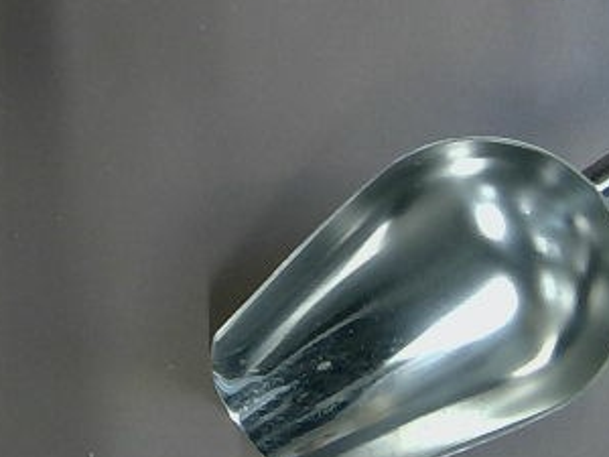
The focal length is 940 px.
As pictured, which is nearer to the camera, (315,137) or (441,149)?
(441,149)

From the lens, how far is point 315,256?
0.33 metres

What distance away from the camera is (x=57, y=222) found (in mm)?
345

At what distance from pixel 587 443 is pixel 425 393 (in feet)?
0.24

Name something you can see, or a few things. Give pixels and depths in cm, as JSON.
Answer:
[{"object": "metal scoop", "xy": [435, 315], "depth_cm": 33.3}]

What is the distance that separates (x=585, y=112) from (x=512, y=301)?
84mm

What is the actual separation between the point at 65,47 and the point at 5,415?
0.14 m

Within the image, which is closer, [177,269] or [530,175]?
[530,175]

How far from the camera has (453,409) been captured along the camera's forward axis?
13.25 inches

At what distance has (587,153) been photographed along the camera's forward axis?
367 millimetres

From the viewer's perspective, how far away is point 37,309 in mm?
344

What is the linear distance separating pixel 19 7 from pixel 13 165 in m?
0.06

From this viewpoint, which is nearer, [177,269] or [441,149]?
[441,149]

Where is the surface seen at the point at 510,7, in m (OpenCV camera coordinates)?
(0.078, -0.084, 0.363)

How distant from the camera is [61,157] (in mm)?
345

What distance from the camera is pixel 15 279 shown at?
0.34m

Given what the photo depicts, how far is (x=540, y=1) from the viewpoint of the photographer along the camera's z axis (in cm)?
36.5

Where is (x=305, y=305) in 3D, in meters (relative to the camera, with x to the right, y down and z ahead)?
(0.000, 0.027, 0.331)
